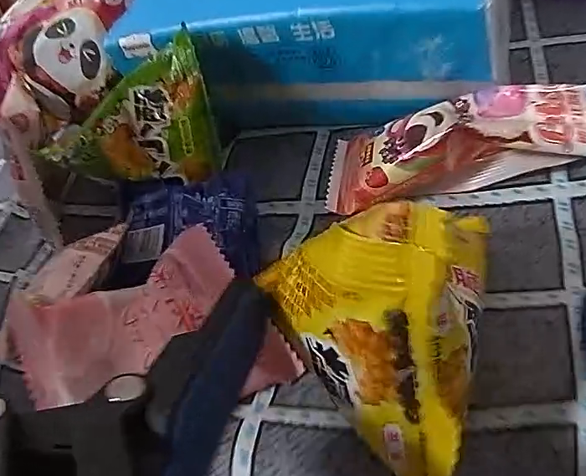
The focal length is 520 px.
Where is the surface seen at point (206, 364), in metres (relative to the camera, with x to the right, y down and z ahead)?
(-0.016, 0.023, 0.090)

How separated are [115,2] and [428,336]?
0.643 feet

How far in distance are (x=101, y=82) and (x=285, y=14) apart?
9.7cm

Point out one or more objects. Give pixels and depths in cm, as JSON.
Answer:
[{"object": "blue tissue box", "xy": [329, 18], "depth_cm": 15.0}, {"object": "yellow packet", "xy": [396, 336], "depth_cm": 8.7}]

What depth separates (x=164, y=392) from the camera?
0.083 m

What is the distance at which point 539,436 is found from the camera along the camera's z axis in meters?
0.106

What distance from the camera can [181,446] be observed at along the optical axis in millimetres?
78

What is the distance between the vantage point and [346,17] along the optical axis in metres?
0.147

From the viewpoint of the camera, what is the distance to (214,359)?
9.3cm

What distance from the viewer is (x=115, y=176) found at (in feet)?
0.609

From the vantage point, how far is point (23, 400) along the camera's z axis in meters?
0.173

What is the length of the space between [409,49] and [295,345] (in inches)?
3.73

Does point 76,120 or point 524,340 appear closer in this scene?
point 524,340

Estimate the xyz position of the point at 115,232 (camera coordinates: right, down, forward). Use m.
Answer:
(-0.063, 0.000, 0.177)

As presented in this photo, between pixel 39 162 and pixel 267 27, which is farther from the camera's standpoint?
pixel 39 162

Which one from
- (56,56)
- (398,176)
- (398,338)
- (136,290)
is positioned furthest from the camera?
(56,56)

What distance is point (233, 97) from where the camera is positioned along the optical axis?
0.197m

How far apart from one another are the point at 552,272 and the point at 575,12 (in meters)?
0.130
